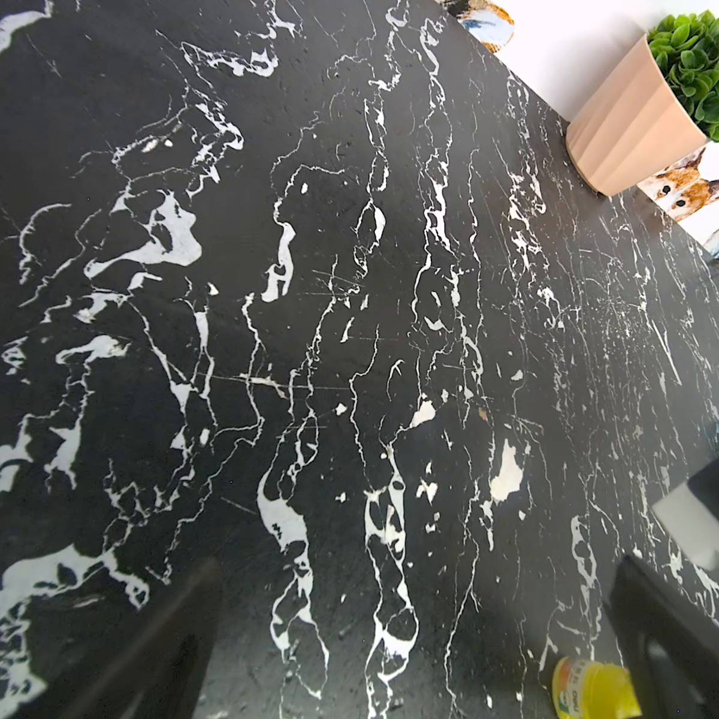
how to center the jaws on the paint jar? left or right, up or down, how much
[a] right: 9.5 cm and up: 16.7 cm [b] left: 9.5 cm and down: 16.7 cm [c] left: 9.5 cm and up: 16.7 cm [d] right: 9.5 cm and down: 16.7 cm
Answer: [d]
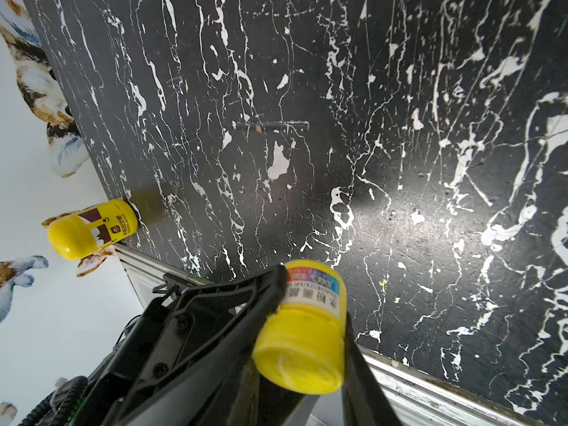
how to center the jaws on the mid-surface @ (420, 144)? left or right, up or down, how much
[a] left: 9.0 cm and down: 5.2 cm [b] left: 9.0 cm and up: 5.2 cm [c] right: 9.0 cm and down: 5.2 cm [d] right: 9.0 cm and up: 5.2 cm
Answer: [d]
